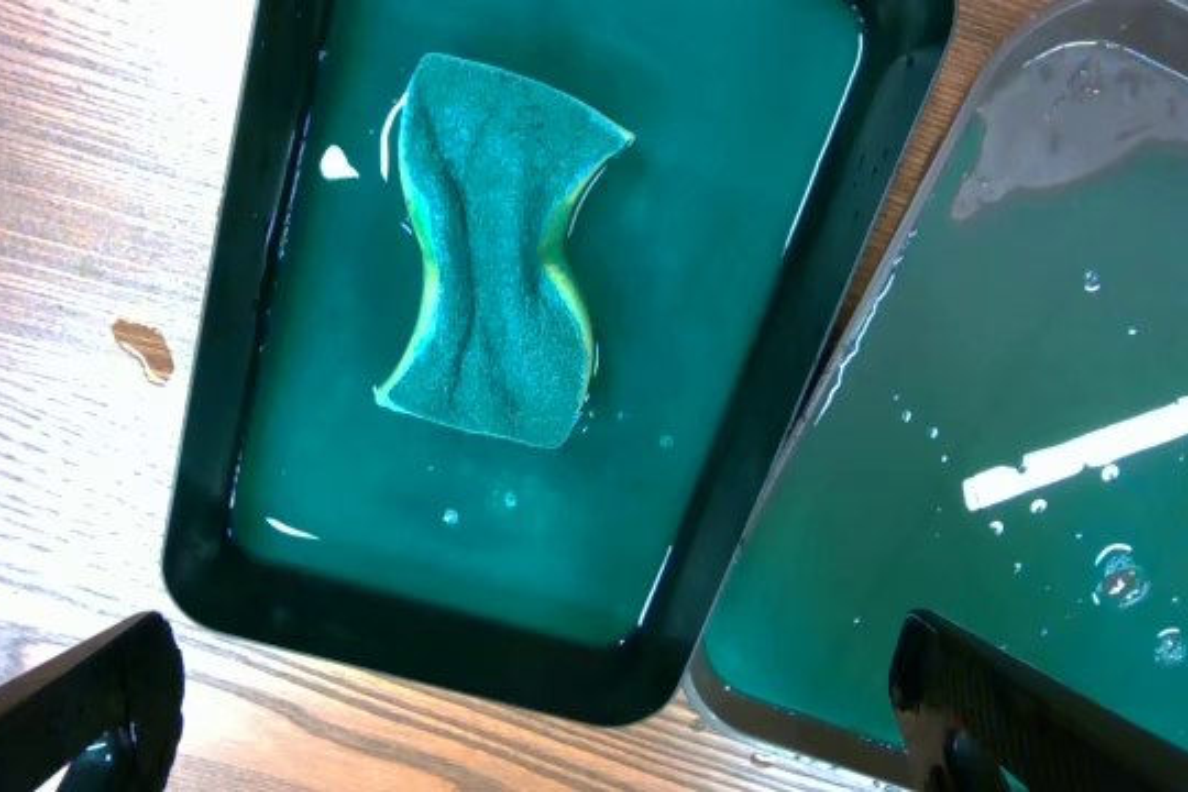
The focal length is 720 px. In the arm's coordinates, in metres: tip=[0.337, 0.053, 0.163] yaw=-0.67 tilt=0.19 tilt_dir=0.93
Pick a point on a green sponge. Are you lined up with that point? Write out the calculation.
Green sponge: pixel (509, 146)
Where the gripper would land: (538, 387)
Gap right in the picture ≈ -0.010 m
Gap up in the picture ≈ 0.074 m
Picture right, in the arm's axes = (cos(yaw), sin(yaw)) = (cos(-0.67), sin(-0.67)) = (0.784, -0.621)
Picture up, in the arm's axes = (-sin(yaw), cos(yaw)) = (0.621, 0.784)
Move = gap right × picture right + gap up × picture up = -0.010 × (0.784, -0.621) + 0.074 × (0.621, 0.784) = (0.038, 0.064) m
Goal = tip + move = (0.337, 0.053) + (0.038, 0.064) = (0.375, 0.117) m
Distance to move = √(0.038² + 0.064²) = 0.074 m
Lined up (within 0.02 m)? 0.074 ≥ 0.02, so no
